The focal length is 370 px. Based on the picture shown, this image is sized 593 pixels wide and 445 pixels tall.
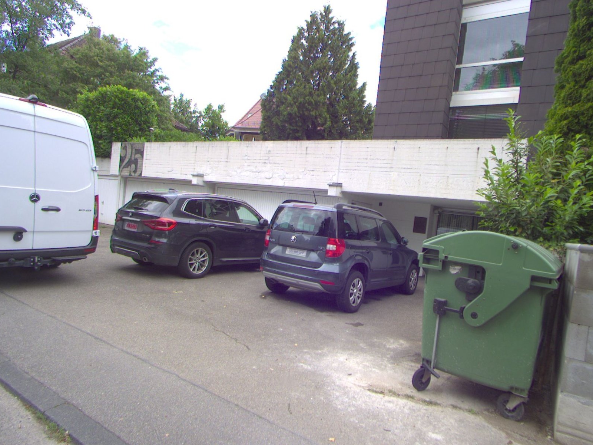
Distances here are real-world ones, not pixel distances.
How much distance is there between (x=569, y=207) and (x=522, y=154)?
818 millimetres

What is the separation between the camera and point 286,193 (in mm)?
11539

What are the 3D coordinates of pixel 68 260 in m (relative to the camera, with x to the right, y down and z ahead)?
(-3.43, 0.55, 5.70)

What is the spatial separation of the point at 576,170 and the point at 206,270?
625 centimetres

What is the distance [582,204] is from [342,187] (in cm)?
634

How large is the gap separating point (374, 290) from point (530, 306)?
4009mm

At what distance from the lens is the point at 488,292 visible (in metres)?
2.78

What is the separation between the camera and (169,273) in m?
7.55

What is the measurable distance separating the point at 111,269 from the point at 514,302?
7.19 metres

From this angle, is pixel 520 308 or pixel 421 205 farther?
pixel 421 205

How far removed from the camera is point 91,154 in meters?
6.13

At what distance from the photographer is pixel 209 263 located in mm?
7514

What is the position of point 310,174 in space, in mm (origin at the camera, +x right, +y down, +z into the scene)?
(409, -1310, 10341)

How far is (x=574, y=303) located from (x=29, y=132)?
6.70m

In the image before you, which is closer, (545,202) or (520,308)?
(520,308)

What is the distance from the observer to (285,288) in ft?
22.4

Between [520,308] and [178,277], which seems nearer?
[520,308]

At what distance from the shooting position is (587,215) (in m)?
3.67

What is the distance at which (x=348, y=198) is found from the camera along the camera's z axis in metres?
10.2

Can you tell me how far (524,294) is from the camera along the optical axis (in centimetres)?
265

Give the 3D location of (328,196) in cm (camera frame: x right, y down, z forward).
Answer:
(94, -72, 1060)

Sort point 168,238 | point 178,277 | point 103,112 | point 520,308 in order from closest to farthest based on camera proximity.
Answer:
1. point 520,308
2. point 168,238
3. point 178,277
4. point 103,112

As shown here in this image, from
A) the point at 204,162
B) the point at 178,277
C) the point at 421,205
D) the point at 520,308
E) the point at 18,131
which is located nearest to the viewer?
the point at 520,308
